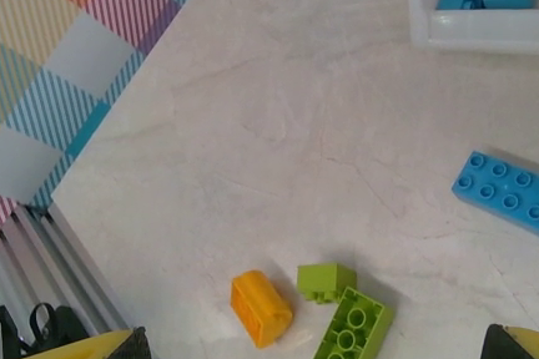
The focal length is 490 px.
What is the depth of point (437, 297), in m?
0.32
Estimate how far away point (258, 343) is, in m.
0.36
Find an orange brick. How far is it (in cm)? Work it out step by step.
Position in the image: (261, 308)
Opposite edges: (241, 274), (280, 337)
Apparent span = sqrt((280 - 241)^2 + (337 - 274)^2) = 74 px
Real span ≈ 5.4 cm
Distance from the camera = focal length * real span / apparent span = 490 * 5.4 / 74 = 35.8 cm
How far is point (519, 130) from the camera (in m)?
0.34
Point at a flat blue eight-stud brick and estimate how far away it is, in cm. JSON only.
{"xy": [510, 192], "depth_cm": 30.5}
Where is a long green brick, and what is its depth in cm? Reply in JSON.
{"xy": [351, 340], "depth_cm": 33.3}
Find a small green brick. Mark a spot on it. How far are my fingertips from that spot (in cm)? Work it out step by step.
Where the fingertips would meet: at (315, 354), depth ≈ 9.3 cm
Small green brick: at (326, 279), depth ≈ 33.5 cm
Forward = object depth - fingertip depth = 33.5 - 9.3 = 24.2 cm
Right of the fingertips ≈ 1.1 cm
Down from the fingertips ≈ 4.0 cm
Distance = sqrt(forward^2 + right^2 + down^2) = sqrt(24.2^2 + 1.1^2 + 4.0^2) = 24.6 cm
